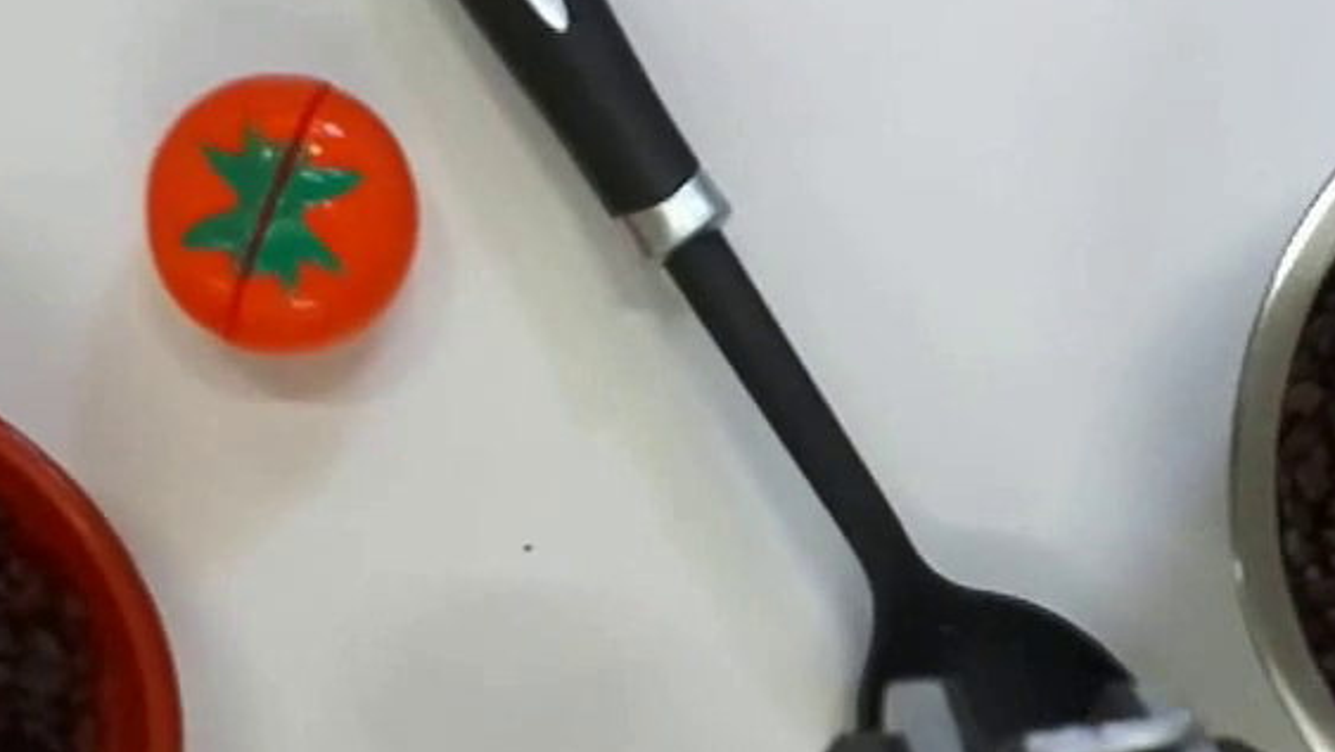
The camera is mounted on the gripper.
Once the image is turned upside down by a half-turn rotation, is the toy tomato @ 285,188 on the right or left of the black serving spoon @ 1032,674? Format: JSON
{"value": "right"}
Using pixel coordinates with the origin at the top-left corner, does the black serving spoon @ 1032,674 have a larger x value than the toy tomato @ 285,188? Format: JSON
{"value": "yes"}
